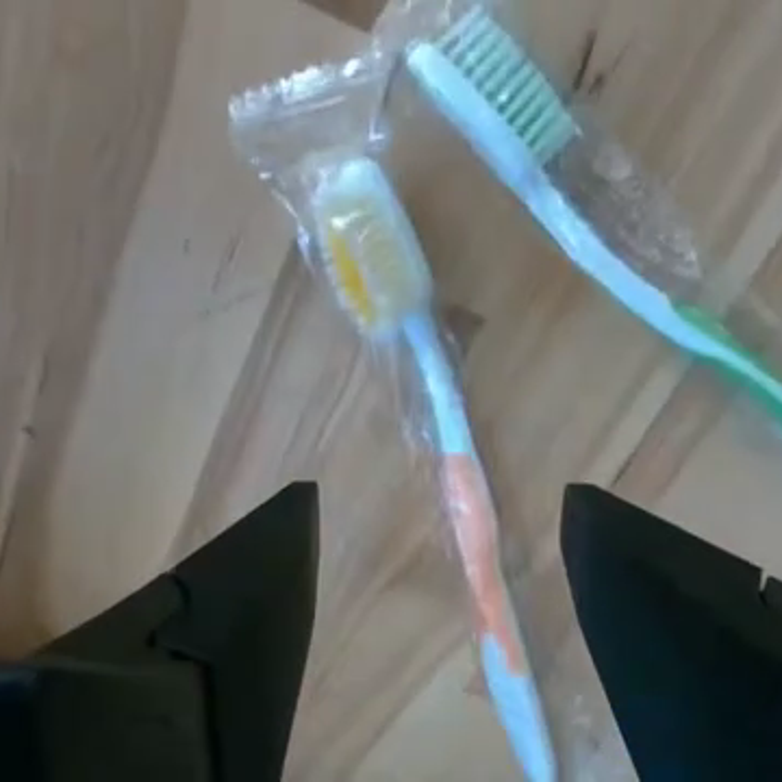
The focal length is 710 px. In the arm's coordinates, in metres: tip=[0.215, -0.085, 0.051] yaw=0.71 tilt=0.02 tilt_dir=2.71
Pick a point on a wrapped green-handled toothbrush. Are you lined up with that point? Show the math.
Wrapped green-handled toothbrush: pixel (694, 326)
Spot straight below the gripper: (421, 413)
Offset right in the picture ≈ 0.051 m
Offset up in the picture ≈ 0.023 m
Picture right, in the arm's axes = (cos(yaw), sin(yaw)) = (cos(0.71), sin(0.71)) = (0.758, 0.652)
Picture up, in the arm's axes = (-sin(yaw), cos(yaw)) = (-0.652, 0.758)
Move = offset right × picture right + offset up × picture up = 0.051 × (0.758, 0.652) + 0.023 × (-0.652, 0.758) = (0.024, 0.051) m
New position = tip + move = (0.215, -0.085) + (0.024, 0.051) = (0.239, -0.034) m
Distance to move = √(0.024² + 0.051²) = 0.056 m
Lined up (within 0.02 m)? 0.056 ≥ 0.02, so no
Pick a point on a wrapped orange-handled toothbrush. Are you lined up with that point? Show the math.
Wrapped orange-handled toothbrush: pixel (448, 470)
Spot straight below the gripper: (421, 413)
Offset right in the picture ≈ 0.007 m
Offset up in the picture ≈ -0.014 m
Picture right, in the arm's axes = (cos(yaw), sin(yaw)) = (cos(0.71), sin(0.71)) = (0.758, 0.652)
Picture up, in the arm's axes = (-sin(yaw), cos(yaw)) = (-0.652, 0.758)
Move = offset right × picture right + offset up × picture up = 0.007 × (0.758, 0.652) + (-0.014) × (-0.652, 0.758) = (0.014, -0.006) m
New position = tip + move = (0.215, -0.085) + (0.014, -0.006) = (0.229, -0.091) m
Distance to move = √(0.014² + (-0.006)²) = 0.015 m
Lined up (within 0.02 m)? 0.015 < 0.02, so yes
